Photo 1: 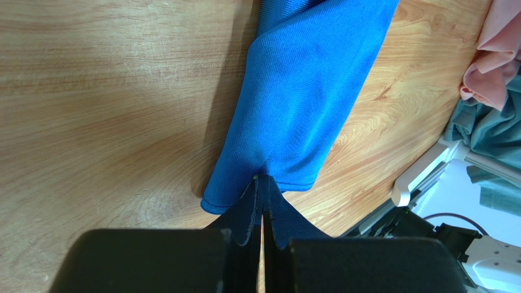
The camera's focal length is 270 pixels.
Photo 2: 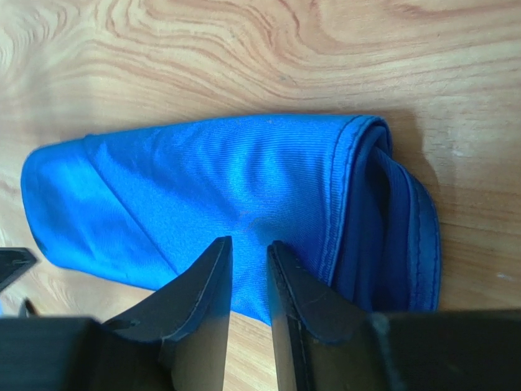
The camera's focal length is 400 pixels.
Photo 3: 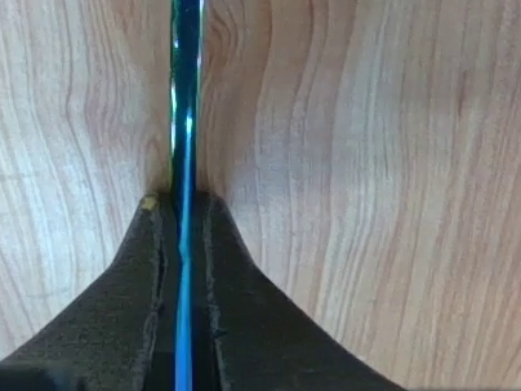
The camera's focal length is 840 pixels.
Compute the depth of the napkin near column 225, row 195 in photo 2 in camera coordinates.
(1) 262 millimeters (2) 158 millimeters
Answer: 2
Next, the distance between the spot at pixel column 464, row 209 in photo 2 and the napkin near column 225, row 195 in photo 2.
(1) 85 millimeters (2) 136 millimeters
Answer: 1
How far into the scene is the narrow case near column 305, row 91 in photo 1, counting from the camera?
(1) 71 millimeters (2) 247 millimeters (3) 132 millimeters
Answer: 3
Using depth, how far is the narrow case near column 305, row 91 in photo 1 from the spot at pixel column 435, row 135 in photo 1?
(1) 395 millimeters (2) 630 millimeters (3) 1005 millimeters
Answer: 1
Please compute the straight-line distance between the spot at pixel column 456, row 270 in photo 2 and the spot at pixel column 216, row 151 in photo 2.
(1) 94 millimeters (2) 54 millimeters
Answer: 1
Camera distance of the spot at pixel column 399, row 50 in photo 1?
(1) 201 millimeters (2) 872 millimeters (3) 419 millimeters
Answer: 1
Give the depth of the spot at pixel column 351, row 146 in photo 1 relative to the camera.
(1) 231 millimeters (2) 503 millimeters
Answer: 1
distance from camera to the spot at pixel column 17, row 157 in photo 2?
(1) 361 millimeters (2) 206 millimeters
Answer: 1
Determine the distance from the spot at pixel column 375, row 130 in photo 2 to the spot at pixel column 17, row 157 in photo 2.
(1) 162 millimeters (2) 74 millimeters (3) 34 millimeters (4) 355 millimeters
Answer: 4
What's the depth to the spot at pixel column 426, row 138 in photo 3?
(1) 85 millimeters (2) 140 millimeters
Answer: 2
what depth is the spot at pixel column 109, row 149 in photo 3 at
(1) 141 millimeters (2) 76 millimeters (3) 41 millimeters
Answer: 1
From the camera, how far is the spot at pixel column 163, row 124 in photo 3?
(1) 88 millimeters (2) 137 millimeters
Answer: 2
